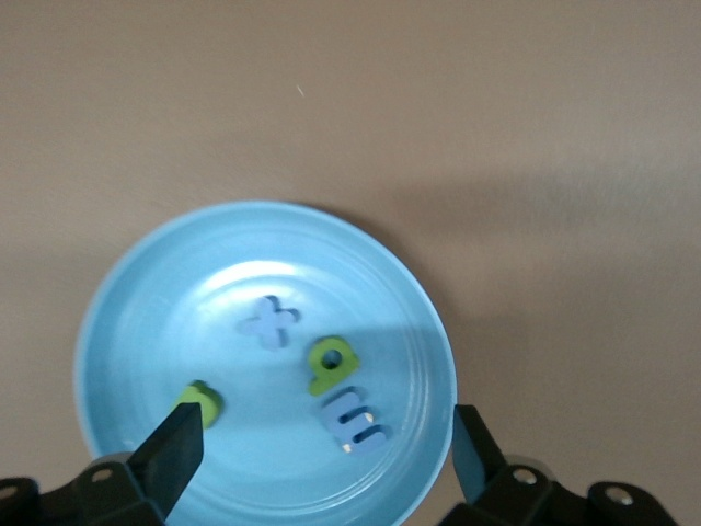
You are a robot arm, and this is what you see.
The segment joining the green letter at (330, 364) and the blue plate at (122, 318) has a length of 12 centimeters.
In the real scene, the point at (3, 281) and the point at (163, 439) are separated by 20 centimeters, point to point.
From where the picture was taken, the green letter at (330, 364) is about 23 centimeters away.
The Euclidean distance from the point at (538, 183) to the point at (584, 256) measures 5 centimeters.
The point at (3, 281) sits 25 centimeters from the camera.
